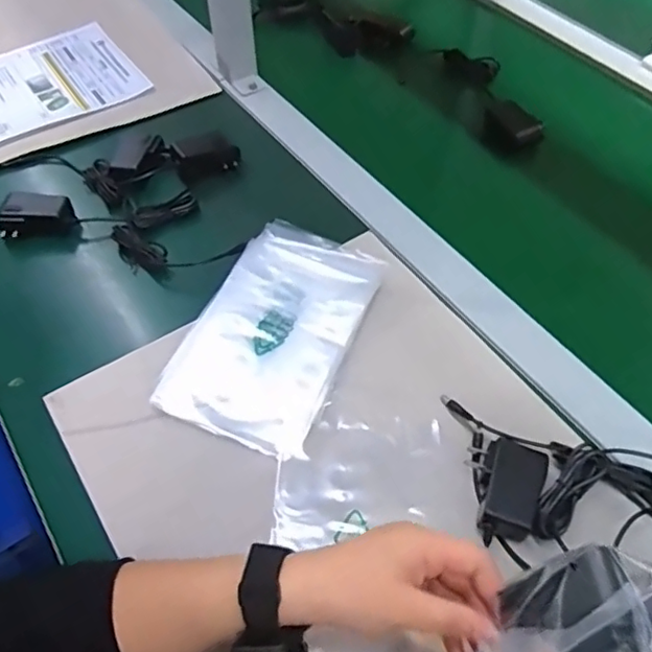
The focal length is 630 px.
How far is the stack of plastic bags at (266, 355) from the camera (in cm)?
59.3
